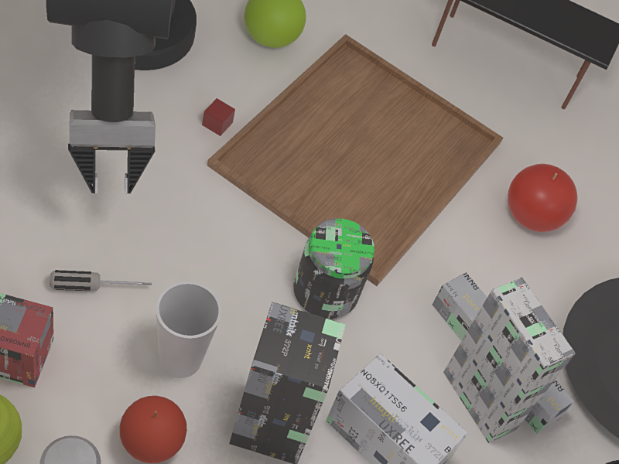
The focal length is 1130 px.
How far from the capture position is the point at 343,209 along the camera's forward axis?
4.500ft

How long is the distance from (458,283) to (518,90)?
1.226 feet

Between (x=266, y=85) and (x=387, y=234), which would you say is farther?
(x=266, y=85)

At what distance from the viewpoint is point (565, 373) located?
130.0 centimetres

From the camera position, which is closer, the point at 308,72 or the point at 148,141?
the point at 148,141

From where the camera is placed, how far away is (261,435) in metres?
1.143

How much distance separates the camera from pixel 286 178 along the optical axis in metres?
1.384

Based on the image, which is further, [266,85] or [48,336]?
[266,85]

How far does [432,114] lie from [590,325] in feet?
1.149

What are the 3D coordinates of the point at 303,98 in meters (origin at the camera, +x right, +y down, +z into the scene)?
(-0.007, -0.172, 1.461)

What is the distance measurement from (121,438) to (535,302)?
0.432 meters

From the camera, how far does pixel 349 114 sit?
145.9cm

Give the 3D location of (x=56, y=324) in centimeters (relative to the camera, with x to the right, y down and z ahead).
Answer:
(-27.3, 10.0, 122.2)

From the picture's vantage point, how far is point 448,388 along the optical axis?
4.140 ft

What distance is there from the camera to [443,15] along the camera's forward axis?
4.960 ft

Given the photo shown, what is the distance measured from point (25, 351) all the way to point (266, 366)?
0.840 feet

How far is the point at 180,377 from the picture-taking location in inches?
47.68
